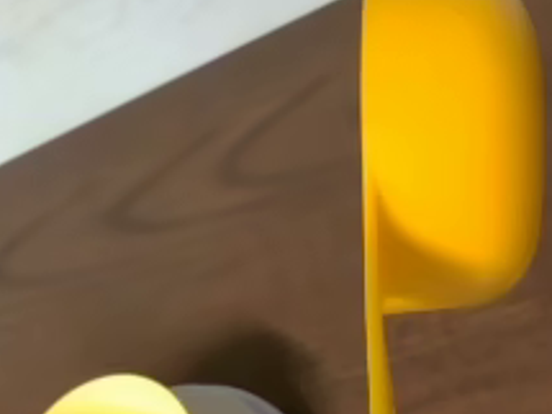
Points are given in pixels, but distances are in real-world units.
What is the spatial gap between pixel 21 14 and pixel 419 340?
1.123 feet

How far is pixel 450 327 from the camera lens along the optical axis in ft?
1.310

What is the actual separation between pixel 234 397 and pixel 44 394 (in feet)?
0.582

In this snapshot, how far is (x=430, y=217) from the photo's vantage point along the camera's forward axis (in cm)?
11.0

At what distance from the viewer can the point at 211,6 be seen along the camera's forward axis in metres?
0.572

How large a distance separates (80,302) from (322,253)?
17.8cm

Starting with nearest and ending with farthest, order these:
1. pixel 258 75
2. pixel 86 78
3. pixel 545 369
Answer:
pixel 545 369 → pixel 258 75 → pixel 86 78

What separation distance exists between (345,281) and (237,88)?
18.7cm

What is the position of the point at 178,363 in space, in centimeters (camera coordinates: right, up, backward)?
(-5.4, -9.0, -48.2)

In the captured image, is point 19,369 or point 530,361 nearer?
point 530,361

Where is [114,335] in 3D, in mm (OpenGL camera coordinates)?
(-97, -80, -522)

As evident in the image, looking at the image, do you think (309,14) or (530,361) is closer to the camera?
(530,361)

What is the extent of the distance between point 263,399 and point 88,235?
22.3 centimetres

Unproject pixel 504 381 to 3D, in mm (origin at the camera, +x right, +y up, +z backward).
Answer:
(106, -80, -369)

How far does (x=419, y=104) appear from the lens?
0.364ft

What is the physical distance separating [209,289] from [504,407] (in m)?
0.200

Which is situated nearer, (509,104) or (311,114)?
(509,104)

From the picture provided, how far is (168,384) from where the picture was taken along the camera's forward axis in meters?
0.478

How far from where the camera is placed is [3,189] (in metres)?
0.665

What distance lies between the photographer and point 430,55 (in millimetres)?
113

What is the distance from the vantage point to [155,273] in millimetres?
531

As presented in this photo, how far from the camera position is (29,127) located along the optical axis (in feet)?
2.133

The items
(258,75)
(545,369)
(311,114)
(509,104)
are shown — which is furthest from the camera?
(258,75)
